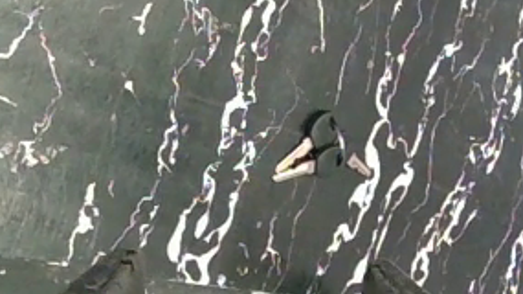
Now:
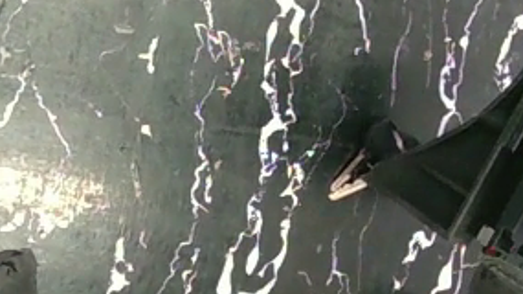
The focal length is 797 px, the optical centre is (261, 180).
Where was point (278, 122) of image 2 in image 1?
[240, 100]
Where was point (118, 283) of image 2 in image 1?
[83, 226]
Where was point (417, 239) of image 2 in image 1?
[341, 231]
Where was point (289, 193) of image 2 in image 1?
[240, 168]
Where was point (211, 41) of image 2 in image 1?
[196, 15]
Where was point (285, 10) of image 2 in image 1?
[260, 0]
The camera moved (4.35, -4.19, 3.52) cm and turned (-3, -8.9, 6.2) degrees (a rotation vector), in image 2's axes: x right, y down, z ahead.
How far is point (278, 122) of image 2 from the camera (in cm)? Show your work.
Same point in image 1: (240, 100)
Lens distortion: small
Corrected for the turn = (240, 100) rotated by (3, 8.9, -6.2) degrees = (353, 53)
Shift in x = 353 - 278 = 75 px
Pixels from centre = 353 - 261 = 92 px
Depth = (focal length * move right - pixels from centre * move ahead) / shift = (797 * 4.35 - 92 * 3.52) / 75 = (3466.95 - 323.84) / 75 = 3143.11 / 75 = 41.9 cm
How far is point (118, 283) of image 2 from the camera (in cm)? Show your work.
Same point in image 1: (83, 226)
Lens distortion: small
Corrected for the turn = (83, 226) rotated by (3, 8.9, -6.2) degrees = (213, 196)
Shift in x = 213 - 118 = 95 px
Pixels from centre = 213 - 261 = -48 px
Depth = (focal length * move right - pixels from centre * move ahead) / shift = (797 * 4.35 - (-48) * 3.52) / 95 = (3466.95 - (-168.96)) / 95 = 3635.91 / 95 = 38.3 cm
